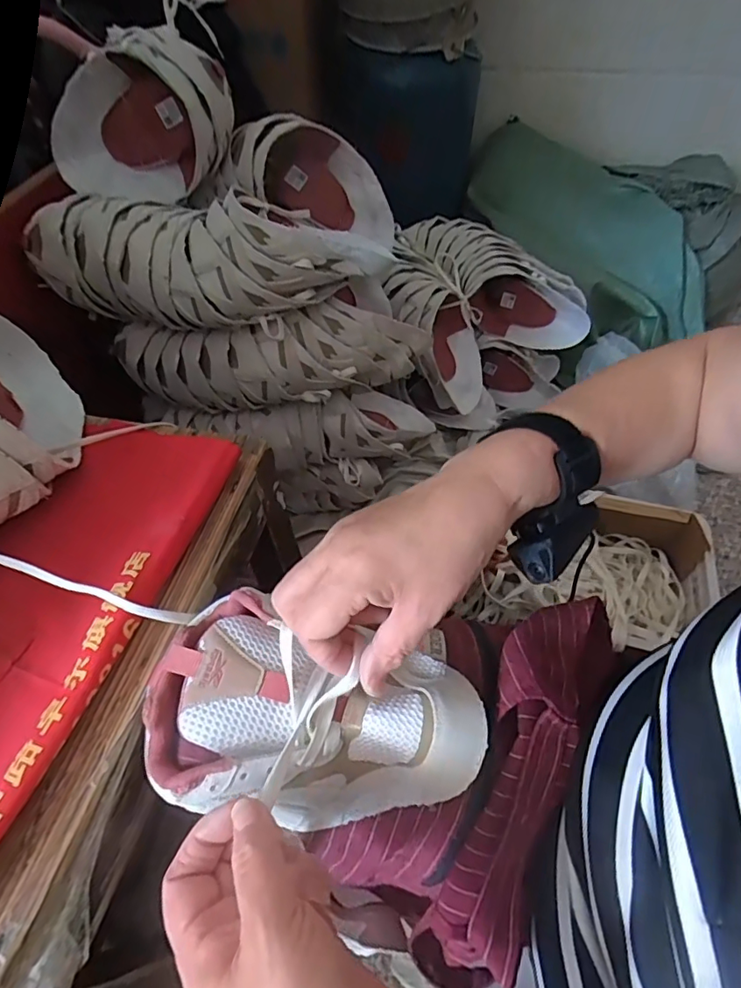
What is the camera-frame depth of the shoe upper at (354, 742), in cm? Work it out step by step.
Opposite edges: (142, 715), (487, 715)
Physical size parallel to the image plane ≈ 21.3 cm
Apparent size = 487 - 142 = 345 px
Focal length ≈ 510 px
Depth = focal length × physical size / apparent size = 510 × 21.3 / 345 = 31.5 cm
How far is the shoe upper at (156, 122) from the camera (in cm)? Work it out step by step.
Opposite edges: (169, 4), (169, 204)
Physical size parallel to the image plane ≈ 24.7 cm
Apparent size = 204 - 4 = 200 px
Depth = focal length × physical size / apparent size = 510 × 24.7 / 200 = 63.0 cm
